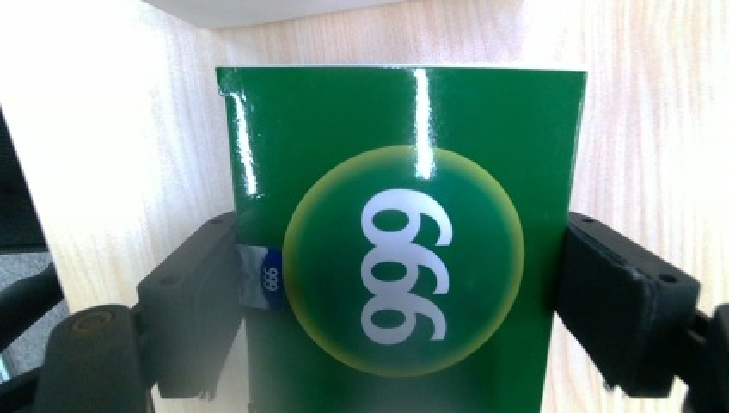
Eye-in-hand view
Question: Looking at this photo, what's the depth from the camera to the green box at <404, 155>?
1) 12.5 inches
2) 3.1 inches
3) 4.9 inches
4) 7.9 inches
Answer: 2) 3.1 inches

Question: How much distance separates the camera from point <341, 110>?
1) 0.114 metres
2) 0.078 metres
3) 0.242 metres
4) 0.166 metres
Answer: 2) 0.078 metres

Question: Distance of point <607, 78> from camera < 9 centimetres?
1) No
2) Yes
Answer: 1) No

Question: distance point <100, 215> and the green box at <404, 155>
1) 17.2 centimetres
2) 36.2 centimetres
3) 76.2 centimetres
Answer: 1) 17.2 centimetres

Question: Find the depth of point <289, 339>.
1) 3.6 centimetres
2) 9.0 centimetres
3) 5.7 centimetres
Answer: 2) 9.0 centimetres

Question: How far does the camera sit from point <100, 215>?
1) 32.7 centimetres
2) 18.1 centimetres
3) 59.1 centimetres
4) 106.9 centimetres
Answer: 2) 18.1 centimetres

